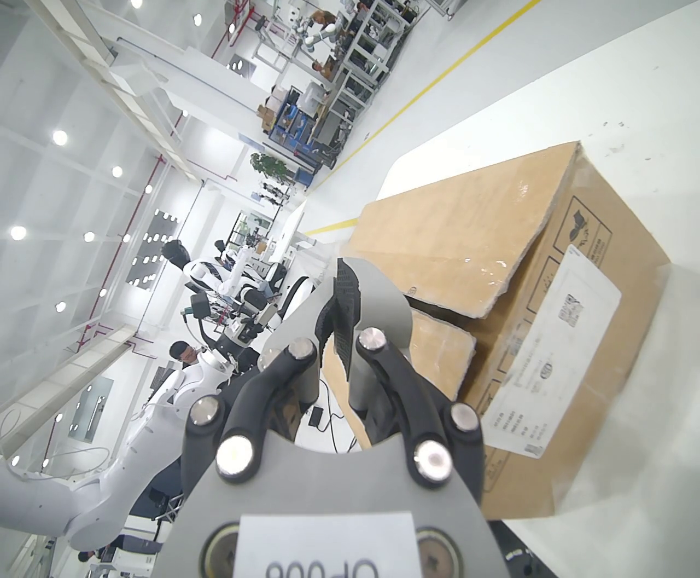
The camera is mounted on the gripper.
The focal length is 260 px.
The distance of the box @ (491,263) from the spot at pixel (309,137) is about 221.6 inches.
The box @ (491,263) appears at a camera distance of 5.9 inches.
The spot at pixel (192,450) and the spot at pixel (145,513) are 240.6 inches apart.
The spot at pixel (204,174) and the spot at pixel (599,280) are 312.7 inches apart.
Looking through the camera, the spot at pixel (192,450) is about 2.4 inches away.
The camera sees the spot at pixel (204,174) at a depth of 261.6 inches.
